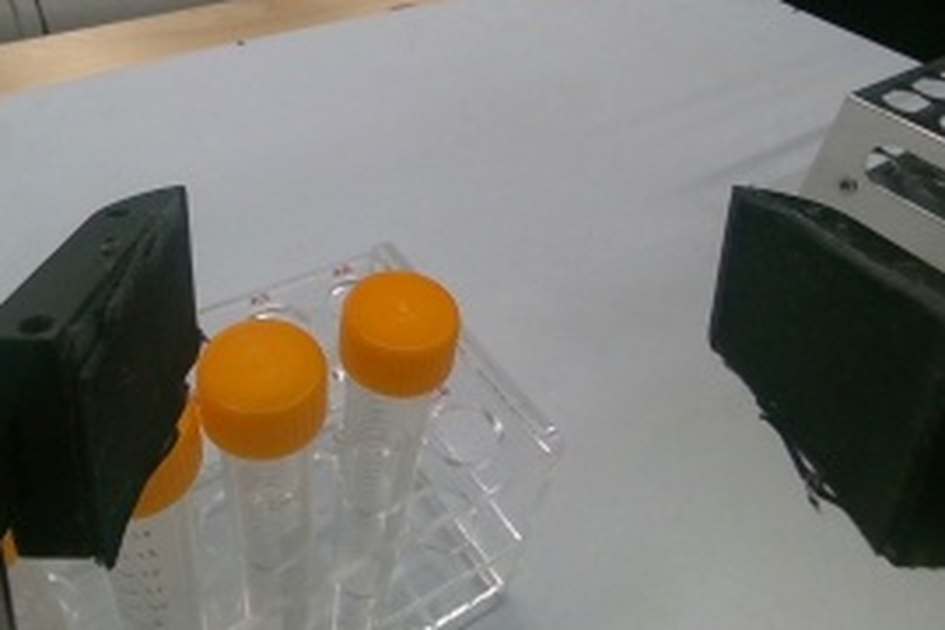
distance from camera to the orange cap at (400, 313)	0.13 meters
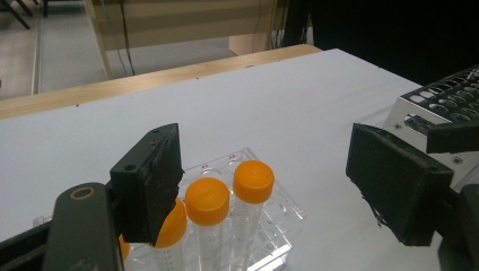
distance from camera to the orange cap at (207, 195)	0.11 meters
